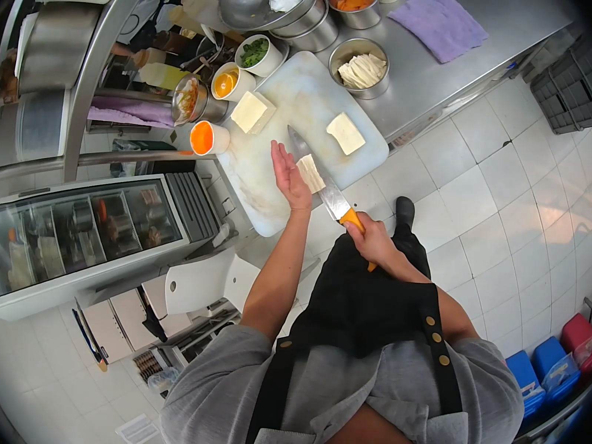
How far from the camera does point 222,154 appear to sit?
0.61m

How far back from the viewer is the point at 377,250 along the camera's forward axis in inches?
16.57

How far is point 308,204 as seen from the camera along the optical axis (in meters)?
0.47

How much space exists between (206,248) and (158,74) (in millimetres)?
1534

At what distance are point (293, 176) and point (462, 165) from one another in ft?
3.61

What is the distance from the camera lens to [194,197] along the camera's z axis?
1.51 m

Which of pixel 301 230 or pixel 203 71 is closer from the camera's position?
pixel 301 230

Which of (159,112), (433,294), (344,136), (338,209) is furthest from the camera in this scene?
(159,112)

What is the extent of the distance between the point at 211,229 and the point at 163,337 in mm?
817

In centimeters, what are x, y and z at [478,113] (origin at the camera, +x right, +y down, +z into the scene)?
(100.8, -57.8, 85.0)

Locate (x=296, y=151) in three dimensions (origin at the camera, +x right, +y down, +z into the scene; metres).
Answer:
(0.001, -0.161, 0.505)

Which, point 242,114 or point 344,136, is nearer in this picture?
point 344,136

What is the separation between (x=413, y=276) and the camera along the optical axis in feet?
1.24

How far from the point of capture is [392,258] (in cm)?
40.9

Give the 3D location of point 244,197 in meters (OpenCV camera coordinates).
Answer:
(-0.139, -0.067, 0.606)

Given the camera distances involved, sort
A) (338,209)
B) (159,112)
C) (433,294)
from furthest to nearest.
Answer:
(159,112)
(338,209)
(433,294)

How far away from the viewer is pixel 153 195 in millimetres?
1377

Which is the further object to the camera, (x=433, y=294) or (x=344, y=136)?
(x=344, y=136)

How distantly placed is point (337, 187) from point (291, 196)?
0.11 meters

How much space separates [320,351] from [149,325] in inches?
47.36

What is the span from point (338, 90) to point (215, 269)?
42.60 inches

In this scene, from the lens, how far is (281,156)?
1.588 feet

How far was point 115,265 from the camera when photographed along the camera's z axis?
1.00m
